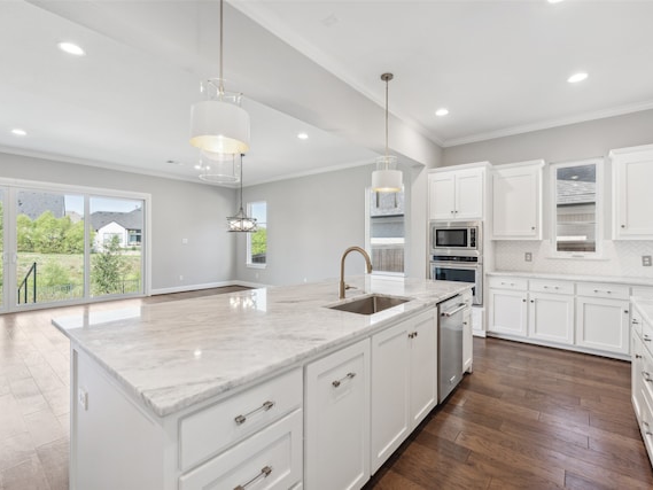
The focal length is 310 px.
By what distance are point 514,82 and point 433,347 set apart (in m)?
2.81

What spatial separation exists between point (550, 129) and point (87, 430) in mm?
5476

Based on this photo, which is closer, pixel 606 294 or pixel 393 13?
pixel 393 13

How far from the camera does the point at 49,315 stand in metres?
5.38

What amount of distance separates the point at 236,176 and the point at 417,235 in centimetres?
292

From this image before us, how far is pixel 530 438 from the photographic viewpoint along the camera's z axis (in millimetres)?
2100

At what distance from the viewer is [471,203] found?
429 cm

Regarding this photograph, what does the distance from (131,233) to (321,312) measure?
672 centimetres

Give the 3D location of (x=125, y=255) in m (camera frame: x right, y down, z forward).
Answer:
(-4.39, 0.23, 6.89)

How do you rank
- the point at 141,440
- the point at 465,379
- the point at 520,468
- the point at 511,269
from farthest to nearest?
the point at 511,269 > the point at 465,379 > the point at 520,468 > the point at 141,440

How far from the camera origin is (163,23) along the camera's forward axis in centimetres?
173

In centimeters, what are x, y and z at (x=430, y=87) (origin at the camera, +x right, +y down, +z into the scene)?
(110, -166, 331)

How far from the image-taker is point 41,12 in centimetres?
221

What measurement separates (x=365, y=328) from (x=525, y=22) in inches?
101

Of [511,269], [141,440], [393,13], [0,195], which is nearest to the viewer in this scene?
[141,440]

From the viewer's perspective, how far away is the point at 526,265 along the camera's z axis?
14.5ft

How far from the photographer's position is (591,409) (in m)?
2.47

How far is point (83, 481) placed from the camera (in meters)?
1.40

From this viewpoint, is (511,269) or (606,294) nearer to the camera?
(606,294)

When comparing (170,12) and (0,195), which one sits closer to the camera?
(170,12)

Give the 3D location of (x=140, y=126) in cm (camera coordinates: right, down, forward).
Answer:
(-259, -165, 440)

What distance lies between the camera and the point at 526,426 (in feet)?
7.35

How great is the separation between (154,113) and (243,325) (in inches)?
141
